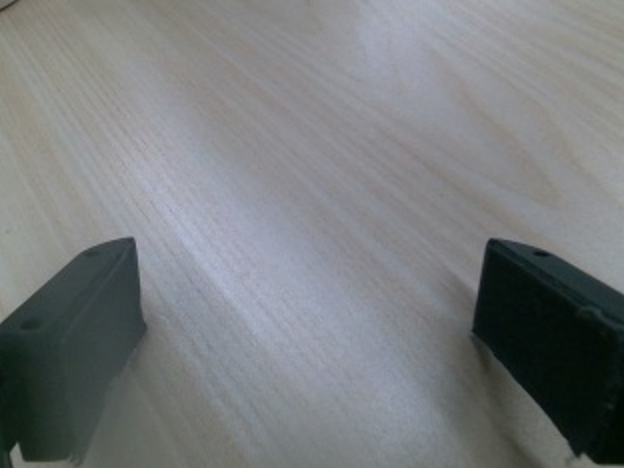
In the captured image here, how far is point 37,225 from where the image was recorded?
0.369 ft

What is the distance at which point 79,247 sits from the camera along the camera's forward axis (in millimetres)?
111

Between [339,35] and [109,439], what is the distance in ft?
0.474

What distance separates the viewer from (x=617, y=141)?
5.60 inches

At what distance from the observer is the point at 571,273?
0.078 m

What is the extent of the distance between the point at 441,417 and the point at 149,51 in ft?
0.473

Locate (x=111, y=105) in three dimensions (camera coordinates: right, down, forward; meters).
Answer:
(-0.065, -0.042, 0.135)

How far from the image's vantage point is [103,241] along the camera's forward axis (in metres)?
0.112

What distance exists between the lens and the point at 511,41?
161 millimetres

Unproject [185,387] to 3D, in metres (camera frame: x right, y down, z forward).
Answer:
(-0.029, 0.035, 0.097)

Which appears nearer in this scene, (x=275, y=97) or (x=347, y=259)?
(x=347, y=259)

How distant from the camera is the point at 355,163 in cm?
13.1

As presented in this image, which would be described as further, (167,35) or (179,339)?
(167,35)

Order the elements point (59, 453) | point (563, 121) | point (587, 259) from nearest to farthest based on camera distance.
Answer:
point (59, 453), point (587, 259), point (563, 121)

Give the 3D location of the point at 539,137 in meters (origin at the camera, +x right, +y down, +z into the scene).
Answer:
(0.069, -0.030, 0.141)

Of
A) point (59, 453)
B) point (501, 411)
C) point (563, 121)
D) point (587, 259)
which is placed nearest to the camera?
point (59, 453)

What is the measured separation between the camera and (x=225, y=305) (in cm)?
10.7

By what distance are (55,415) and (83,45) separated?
5.35 inches

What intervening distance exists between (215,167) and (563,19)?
0.140 m

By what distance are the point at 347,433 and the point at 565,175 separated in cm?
9.8

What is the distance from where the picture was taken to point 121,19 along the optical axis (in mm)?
155

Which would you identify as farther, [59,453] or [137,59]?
[137,59]

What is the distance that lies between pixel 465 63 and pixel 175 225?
11.2 cm
